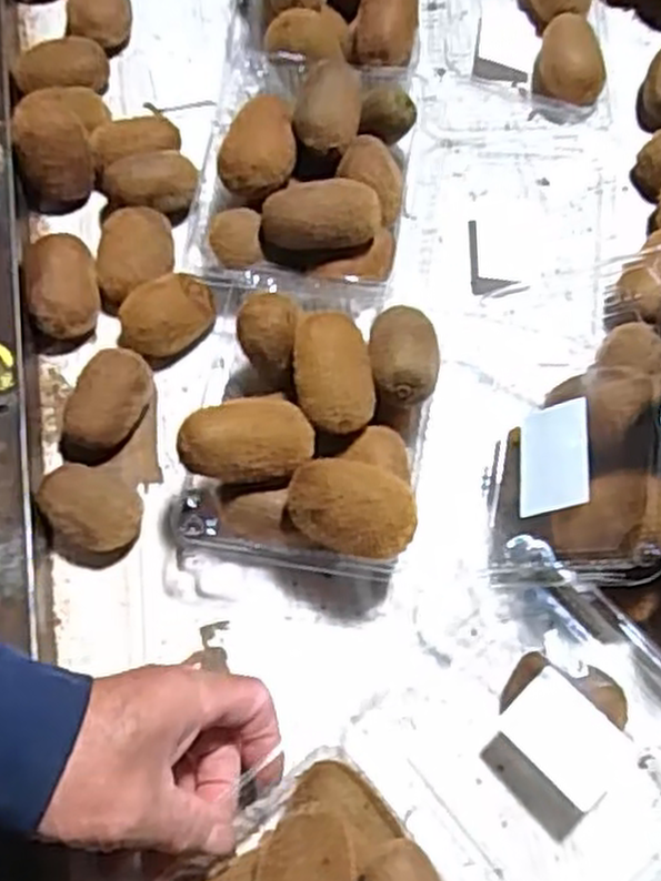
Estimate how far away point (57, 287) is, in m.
0.506
